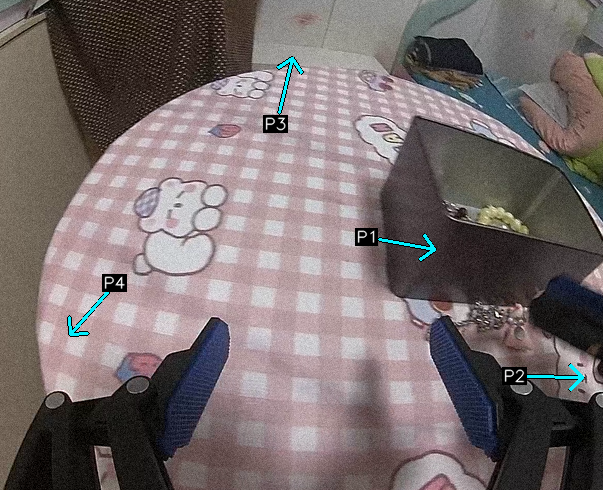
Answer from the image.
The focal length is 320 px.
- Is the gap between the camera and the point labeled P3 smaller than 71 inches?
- Yes
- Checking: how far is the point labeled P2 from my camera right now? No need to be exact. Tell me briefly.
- Estimated at 6 inches.
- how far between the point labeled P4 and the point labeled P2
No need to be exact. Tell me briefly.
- Around 13 inches, point to point.
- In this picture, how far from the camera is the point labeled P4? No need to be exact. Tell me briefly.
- Close to 5 inches.
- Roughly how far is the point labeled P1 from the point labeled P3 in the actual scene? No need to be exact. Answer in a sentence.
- I'd say 52 inches.
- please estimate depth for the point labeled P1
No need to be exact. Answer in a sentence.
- Its depth is about 6 inches.
